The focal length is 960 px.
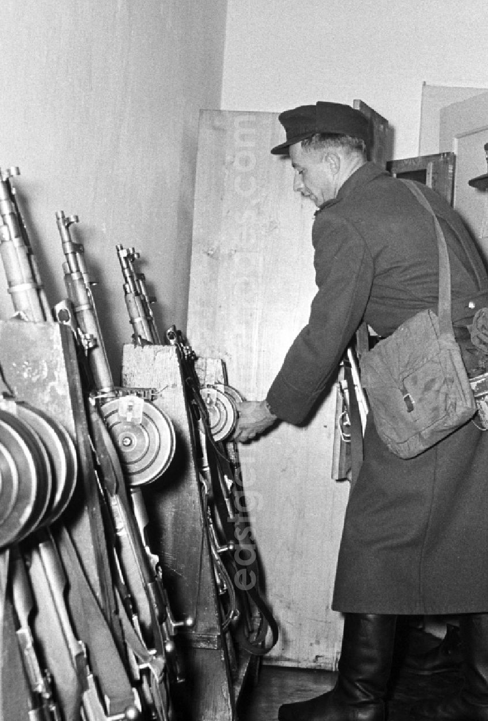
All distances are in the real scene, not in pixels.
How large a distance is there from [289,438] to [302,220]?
29.0 inches

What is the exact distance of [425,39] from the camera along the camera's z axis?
4.54 metres

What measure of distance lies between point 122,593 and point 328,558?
193 cm

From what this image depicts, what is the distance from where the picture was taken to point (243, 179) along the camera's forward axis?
3.30 m

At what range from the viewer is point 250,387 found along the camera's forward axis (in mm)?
3243

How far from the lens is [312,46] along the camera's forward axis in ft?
14.9

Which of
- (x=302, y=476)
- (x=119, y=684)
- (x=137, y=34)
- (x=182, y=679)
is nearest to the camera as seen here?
(x=119, y=684)

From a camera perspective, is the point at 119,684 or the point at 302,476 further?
the point at 302,476

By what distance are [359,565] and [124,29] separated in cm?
151

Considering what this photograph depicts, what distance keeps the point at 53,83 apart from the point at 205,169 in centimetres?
146

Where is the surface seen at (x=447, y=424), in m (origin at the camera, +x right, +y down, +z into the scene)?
(0.50, 0.16, 2.38)

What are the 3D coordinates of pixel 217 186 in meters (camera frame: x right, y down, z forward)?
(-0.09, -0.60, 3.31)

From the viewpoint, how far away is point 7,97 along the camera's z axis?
5.47ft

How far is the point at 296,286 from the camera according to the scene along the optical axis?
3244 mm

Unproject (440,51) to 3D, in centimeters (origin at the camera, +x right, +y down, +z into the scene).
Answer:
(92, -145, 454)

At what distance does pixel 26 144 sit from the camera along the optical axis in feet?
5.85

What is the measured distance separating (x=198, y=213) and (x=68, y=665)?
2342mm

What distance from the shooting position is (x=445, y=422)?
238 centimetres

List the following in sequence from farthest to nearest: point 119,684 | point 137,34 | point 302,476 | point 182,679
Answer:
point 302,476
point 137,34
point 182,679
point 119,684

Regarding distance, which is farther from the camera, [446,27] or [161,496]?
[446,27]

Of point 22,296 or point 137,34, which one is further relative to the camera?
point 137,34

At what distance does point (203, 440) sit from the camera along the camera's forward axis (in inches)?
89.1

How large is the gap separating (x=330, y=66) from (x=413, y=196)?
6.88 ft
